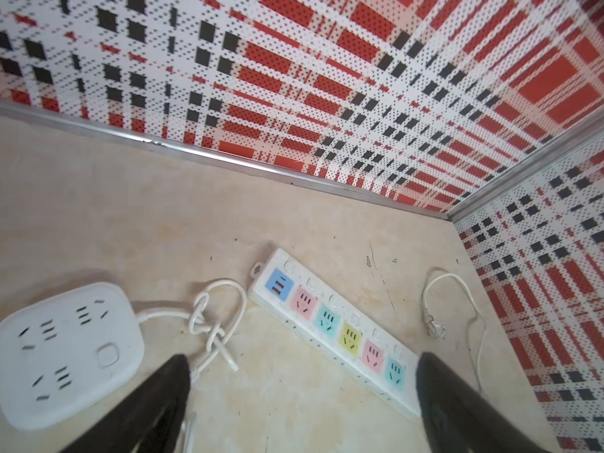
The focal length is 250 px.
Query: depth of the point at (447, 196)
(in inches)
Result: approx. 29.0 in
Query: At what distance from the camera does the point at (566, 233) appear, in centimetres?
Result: approx. 58.9 cm
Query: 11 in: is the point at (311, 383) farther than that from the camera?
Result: yes
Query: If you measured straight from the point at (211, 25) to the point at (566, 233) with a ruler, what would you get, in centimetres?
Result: approx. 81.5 cm
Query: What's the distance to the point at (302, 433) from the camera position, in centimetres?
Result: approx. 31.0 cm
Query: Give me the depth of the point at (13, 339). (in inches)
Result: approx. 8.4 in
